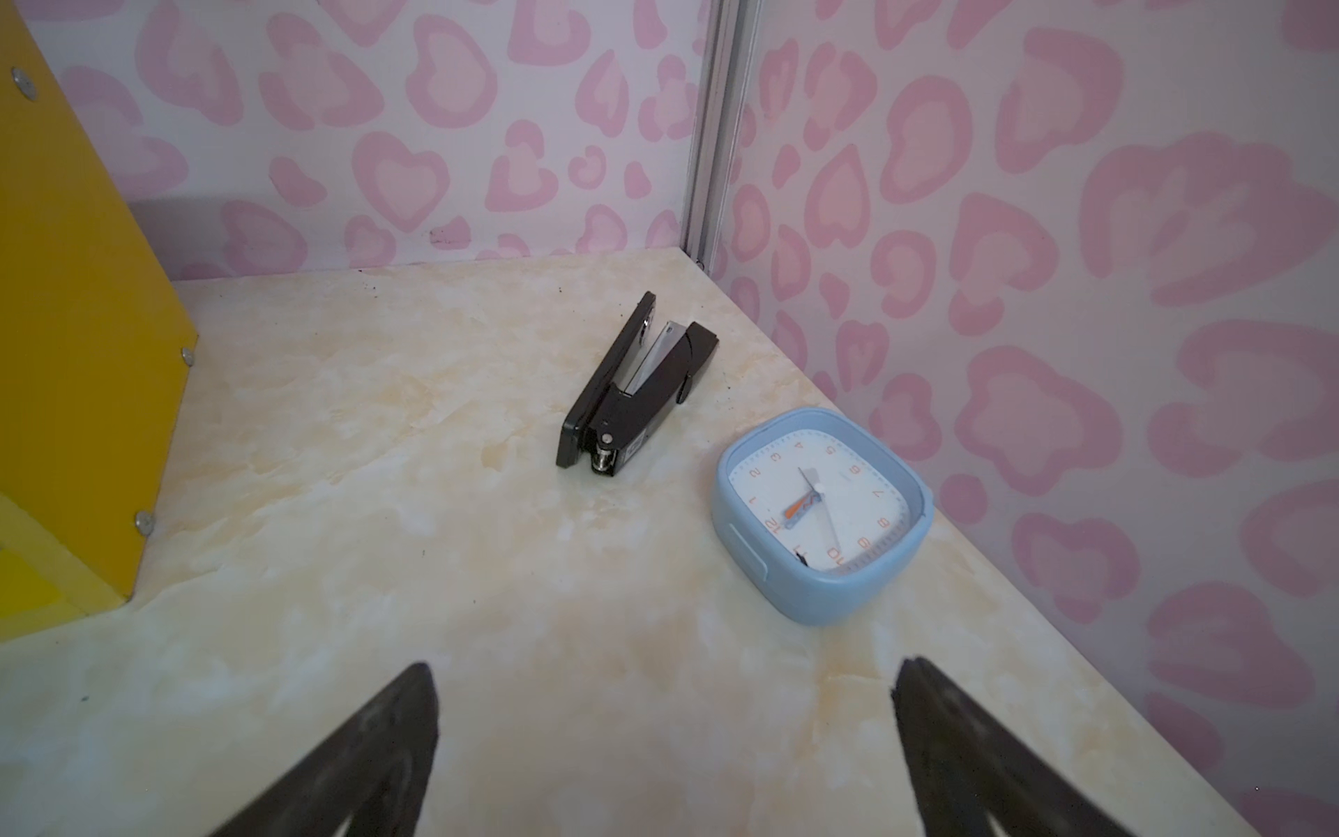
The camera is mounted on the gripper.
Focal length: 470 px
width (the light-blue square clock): 0.096 m
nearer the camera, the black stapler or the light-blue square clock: the light-blue square clock
